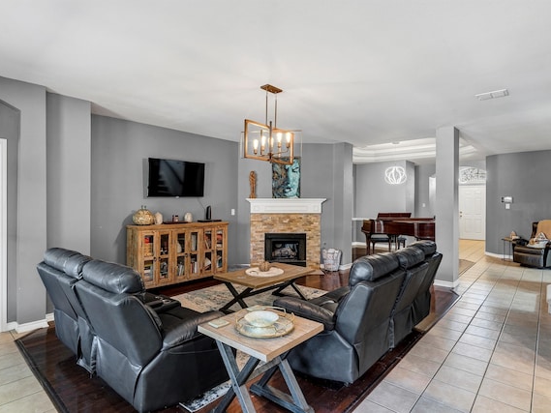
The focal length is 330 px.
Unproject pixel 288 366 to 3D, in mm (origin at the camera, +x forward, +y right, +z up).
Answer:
(2085, 79, -1024)

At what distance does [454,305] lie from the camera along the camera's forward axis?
4.42 m

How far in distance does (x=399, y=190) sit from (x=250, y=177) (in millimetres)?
4927

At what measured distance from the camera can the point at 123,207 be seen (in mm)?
4982

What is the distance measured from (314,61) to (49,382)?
134 inches

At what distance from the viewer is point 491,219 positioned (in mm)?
8390

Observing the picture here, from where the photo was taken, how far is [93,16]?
2.23m

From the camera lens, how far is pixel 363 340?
7.92 ft

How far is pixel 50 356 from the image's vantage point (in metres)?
2.88

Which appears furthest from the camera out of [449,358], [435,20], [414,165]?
[414,165]

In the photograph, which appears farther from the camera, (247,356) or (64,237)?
(64,237)

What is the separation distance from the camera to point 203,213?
20.1ft

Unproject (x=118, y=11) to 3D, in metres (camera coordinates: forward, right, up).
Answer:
(2.16, -1.05, 1.31)

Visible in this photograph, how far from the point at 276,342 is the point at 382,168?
870cm

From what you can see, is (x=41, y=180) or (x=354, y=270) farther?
(x=41, y=180)

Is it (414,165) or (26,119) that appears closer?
(26,119)

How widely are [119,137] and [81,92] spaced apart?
126 centimetres

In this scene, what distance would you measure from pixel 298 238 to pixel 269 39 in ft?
14.4

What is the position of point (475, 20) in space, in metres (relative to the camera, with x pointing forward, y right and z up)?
(2.26, 1.38, 1.28)

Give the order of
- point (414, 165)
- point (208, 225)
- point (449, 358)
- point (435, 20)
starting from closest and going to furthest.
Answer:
point (435, 20) → point (449, 358) → point (208, 225) → point (414, 165)

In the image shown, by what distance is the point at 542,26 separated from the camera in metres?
2.33

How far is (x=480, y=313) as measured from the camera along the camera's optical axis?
4107 millimetres

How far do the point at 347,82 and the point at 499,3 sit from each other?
4.98 ft
